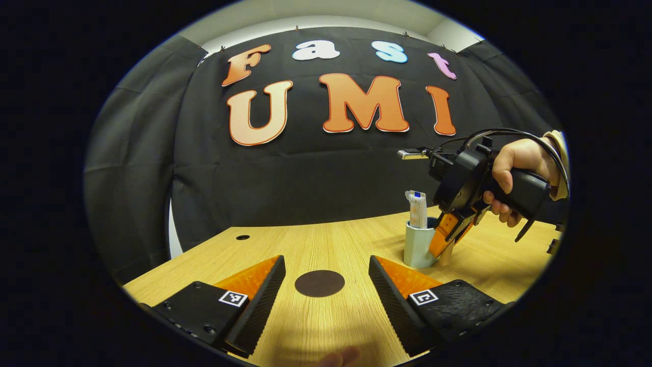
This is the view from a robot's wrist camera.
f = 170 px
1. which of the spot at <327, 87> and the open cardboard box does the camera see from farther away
There isn't an open cardboard box in this view.
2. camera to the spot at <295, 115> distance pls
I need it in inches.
Roughly 23.1 in.
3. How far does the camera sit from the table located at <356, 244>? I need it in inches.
Roughly 16.5 in.
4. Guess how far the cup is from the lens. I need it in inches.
Roughly 10.4 in.
